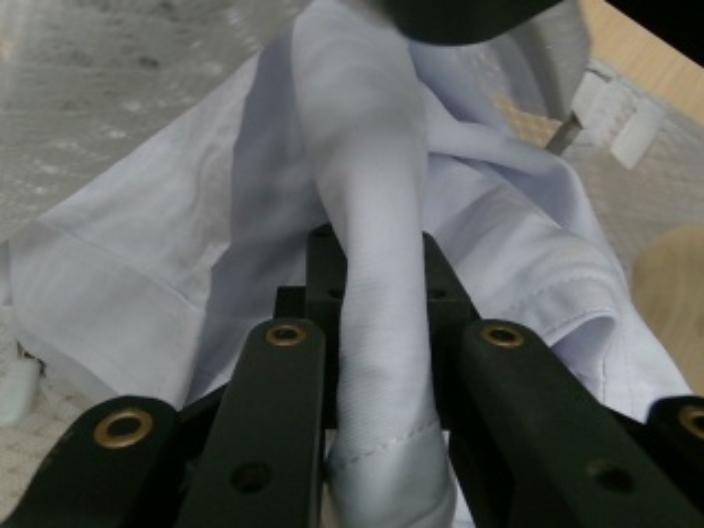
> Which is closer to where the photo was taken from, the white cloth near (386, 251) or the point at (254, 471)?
The point at (254, 471).
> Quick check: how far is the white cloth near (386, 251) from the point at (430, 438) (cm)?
2.9 centimeters.
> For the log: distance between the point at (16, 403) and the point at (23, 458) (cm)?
1.6 centimeters.
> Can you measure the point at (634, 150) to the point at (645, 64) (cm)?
8.7 centimeters.
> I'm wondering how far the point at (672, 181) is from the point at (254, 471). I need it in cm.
29.6 centimeters.
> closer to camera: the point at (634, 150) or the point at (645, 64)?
The point at (634, 150).
